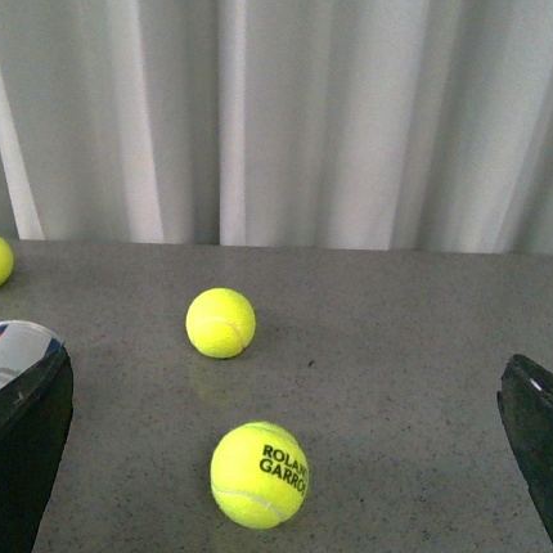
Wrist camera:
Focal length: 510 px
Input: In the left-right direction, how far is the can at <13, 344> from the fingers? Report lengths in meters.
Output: Left by 0.180 m
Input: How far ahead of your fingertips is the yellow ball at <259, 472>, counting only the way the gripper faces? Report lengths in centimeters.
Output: 13.5 cm
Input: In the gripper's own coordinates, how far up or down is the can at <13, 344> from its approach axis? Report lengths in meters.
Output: Down by 0.189 m
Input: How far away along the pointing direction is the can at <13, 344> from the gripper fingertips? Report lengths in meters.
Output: 0.228 m
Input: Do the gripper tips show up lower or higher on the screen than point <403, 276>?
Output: Lower
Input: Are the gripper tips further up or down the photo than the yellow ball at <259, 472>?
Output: Up
